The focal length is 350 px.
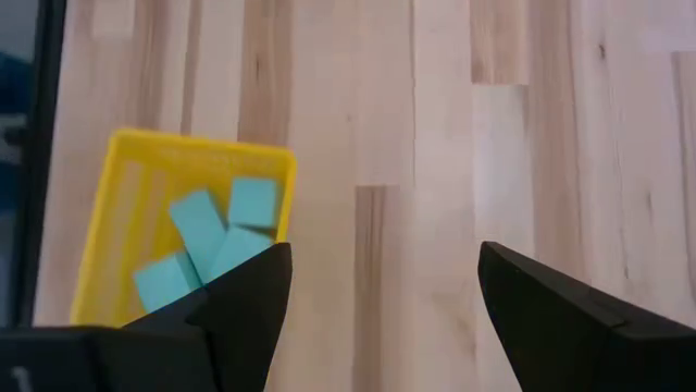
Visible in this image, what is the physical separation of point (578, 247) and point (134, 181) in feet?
1.02

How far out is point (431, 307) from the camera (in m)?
0.25

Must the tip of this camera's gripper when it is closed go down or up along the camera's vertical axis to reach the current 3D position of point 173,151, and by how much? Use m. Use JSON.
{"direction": "up", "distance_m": 0.049}

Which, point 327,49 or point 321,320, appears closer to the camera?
point 321,320

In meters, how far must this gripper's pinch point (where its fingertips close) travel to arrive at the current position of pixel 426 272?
0.16

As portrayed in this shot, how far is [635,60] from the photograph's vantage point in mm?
270

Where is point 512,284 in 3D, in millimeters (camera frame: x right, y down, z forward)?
(39, 21, 87)

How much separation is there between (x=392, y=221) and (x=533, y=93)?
14.6 centimetres

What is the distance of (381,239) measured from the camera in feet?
0.85

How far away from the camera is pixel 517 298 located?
8.6 cm

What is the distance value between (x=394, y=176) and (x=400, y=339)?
0.383ft

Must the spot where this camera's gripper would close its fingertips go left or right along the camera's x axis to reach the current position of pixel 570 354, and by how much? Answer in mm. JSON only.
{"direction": "right", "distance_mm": 32}

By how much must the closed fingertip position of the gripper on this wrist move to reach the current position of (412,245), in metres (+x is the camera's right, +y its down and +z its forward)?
(0.033, 0.016, 0.149)

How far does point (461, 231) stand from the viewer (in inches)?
10.17

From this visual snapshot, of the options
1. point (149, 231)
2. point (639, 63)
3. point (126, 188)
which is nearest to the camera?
point (126, 188)

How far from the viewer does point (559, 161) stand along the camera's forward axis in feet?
0.86

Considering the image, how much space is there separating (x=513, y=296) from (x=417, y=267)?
17.2 cm

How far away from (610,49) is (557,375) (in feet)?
0.97

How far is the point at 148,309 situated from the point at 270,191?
4.35 inches

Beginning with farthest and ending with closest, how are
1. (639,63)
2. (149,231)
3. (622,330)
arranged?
(639,63), (149,231), (622,330)

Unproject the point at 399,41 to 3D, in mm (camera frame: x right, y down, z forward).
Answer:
(36, -122, 274)

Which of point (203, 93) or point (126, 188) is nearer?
point (126, 188)

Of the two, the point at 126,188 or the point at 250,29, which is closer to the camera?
the point at 126,188

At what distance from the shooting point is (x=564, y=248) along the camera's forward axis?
25.6 centimetres

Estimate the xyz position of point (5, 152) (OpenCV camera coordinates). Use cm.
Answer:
(-26.2, -3.4, 26.4)

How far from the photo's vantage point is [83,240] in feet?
0.86

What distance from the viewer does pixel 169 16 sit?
0.28 meters
